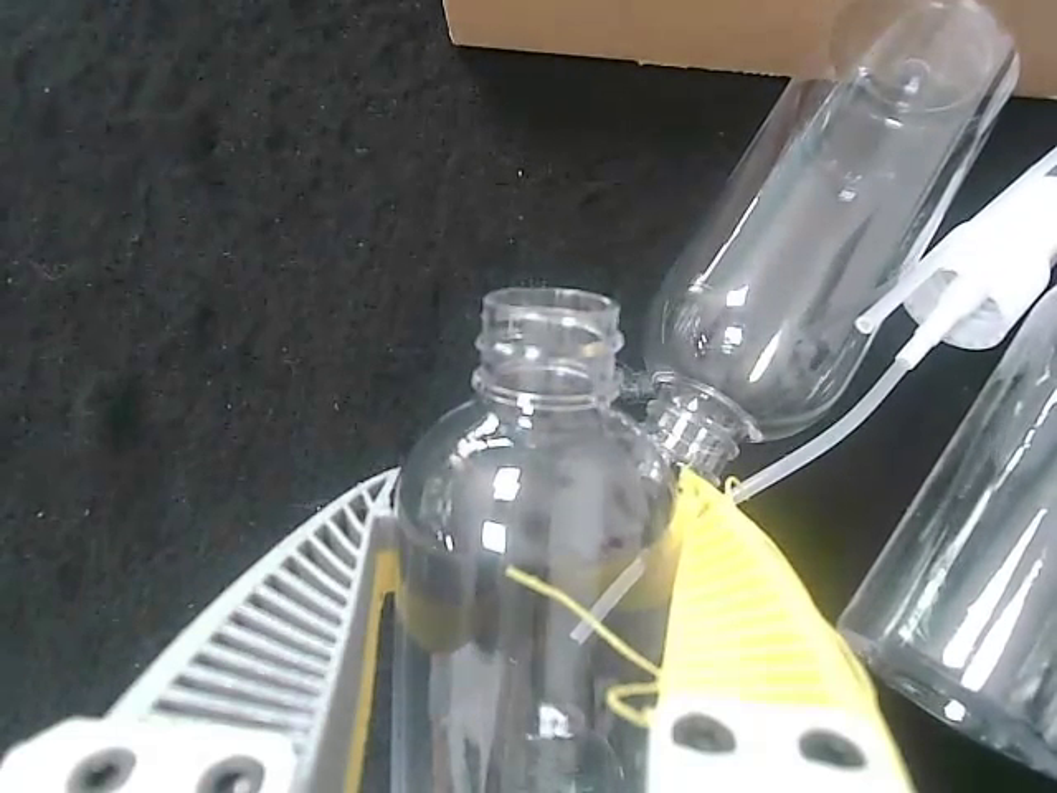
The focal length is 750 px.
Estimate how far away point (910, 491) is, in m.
0.159
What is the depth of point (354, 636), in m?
0.094
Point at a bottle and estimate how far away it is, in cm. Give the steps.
Position in the image: (534, 479)
Edge pixels: (399, 539), (672, 544)
Size in the image = sqrt((672 - 399)**2 + (544 - 539)**2) = 273 px
Actual size ~ 4.0 cm
Distance = focal length * actual size / size in the image = 750 * 4.0 / 273 = 11.0 cm
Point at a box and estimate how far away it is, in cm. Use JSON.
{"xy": [762, 37], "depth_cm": 17.4}
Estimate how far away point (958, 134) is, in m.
0.150
